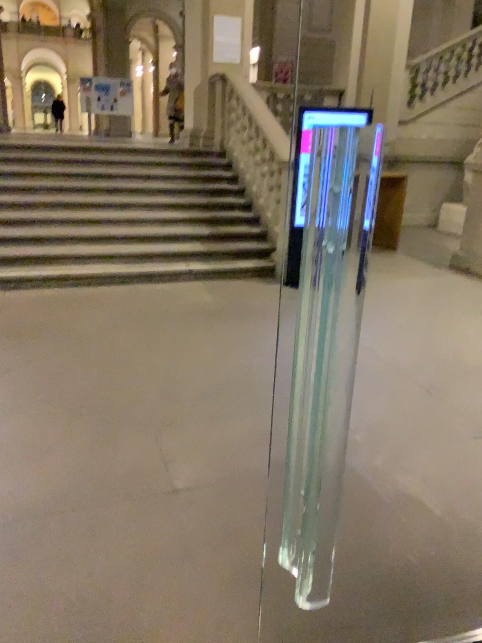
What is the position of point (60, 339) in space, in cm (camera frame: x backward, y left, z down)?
(-416, 140, 19)

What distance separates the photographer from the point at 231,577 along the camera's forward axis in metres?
1.94

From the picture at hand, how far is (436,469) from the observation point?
2.68 meters

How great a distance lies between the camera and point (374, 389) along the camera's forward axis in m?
3.62

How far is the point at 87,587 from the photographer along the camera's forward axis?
1871 mm

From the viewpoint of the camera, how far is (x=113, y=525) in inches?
86.1

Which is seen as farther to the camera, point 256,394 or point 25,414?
point 256,394

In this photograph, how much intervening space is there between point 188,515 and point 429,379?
219cm

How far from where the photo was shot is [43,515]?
2.22 metres

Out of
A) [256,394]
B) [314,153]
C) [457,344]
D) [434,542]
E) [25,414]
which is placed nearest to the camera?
[314,153]

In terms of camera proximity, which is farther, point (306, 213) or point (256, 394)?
point (256, 394)

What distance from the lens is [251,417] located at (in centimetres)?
310

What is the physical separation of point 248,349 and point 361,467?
1.60m

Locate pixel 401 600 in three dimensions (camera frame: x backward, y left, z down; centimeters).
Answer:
(-188, -57, 101)

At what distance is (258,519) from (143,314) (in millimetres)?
2850

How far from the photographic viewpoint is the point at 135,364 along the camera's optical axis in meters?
3.76

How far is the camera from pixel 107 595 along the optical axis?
72.6 inches

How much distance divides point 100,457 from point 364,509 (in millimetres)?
1285

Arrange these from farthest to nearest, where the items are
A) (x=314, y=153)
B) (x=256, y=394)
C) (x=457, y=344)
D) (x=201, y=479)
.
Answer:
(x=457, y=344), (x=256, y=394), (x=201, y=479), (x=314, y=153)

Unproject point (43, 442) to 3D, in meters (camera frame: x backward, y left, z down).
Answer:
(-2.76, 1.02, 0.66)

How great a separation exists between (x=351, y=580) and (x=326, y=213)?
4.80ft

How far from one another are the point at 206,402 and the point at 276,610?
1556 mm

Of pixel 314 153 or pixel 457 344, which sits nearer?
pixel 314 153
